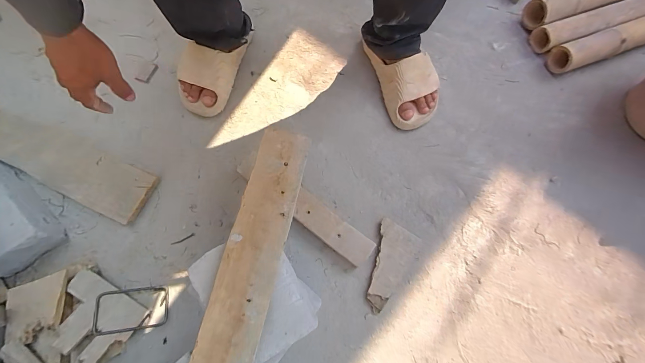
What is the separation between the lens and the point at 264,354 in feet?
1.319

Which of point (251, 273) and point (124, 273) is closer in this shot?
point (251, 273)

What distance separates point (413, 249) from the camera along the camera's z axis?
1.864 ft

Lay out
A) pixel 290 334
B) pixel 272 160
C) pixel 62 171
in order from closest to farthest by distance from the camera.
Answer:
pixel 290 334, pixel 272 160, pixel 62 171

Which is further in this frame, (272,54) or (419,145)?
(272,54)

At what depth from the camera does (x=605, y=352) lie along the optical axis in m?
0.511

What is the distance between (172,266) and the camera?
571mm

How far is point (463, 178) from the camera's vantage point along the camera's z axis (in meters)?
0.621

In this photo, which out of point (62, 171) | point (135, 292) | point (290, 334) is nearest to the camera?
point (290, 334)

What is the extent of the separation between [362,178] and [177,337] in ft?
1.574

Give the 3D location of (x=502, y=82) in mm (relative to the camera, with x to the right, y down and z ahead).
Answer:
(443, -242, 693)

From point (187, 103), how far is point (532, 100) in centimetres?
81.8

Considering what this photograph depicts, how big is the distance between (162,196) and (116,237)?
0.404 feet

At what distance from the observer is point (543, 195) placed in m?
0.607

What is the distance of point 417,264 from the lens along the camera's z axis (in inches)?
22.38

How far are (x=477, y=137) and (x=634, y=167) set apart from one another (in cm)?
35.9

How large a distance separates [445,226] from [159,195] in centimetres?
61.8

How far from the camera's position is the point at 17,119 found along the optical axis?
2.126ft

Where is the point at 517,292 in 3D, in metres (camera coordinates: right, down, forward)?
(0.380, 0.215, 0.549)

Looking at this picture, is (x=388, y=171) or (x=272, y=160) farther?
(x=388, y=171)

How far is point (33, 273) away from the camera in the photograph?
576 millimetres

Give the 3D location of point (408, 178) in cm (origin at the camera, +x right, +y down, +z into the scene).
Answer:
(19.0, -0.6, 62.1)

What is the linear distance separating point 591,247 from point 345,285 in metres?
0.499
